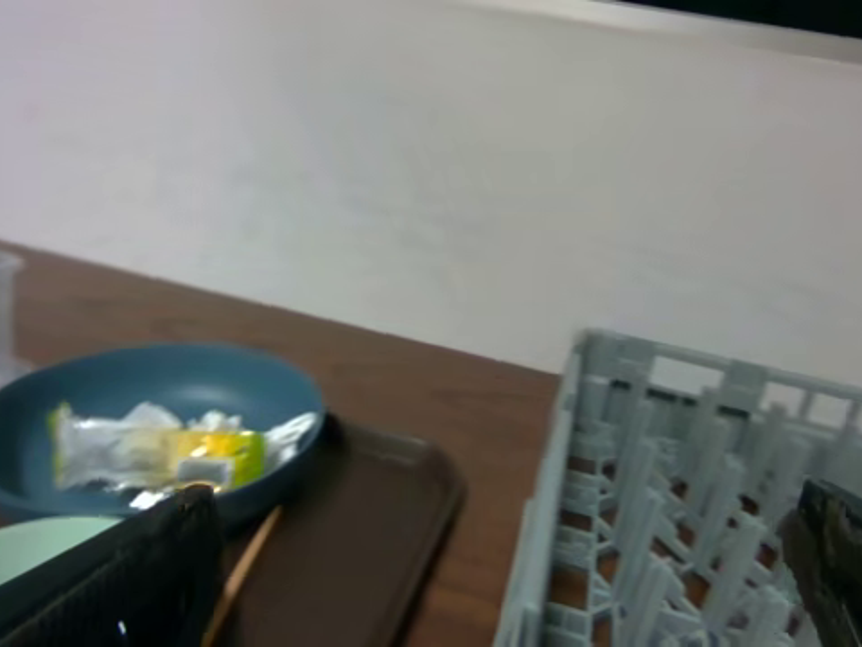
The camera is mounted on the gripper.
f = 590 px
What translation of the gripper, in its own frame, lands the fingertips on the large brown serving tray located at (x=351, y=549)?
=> 91 millimeters left, then 208 millimeters down, then 197 millimeters forward
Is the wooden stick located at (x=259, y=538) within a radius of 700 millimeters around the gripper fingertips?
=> Yes
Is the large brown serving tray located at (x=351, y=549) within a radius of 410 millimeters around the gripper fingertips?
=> Yes
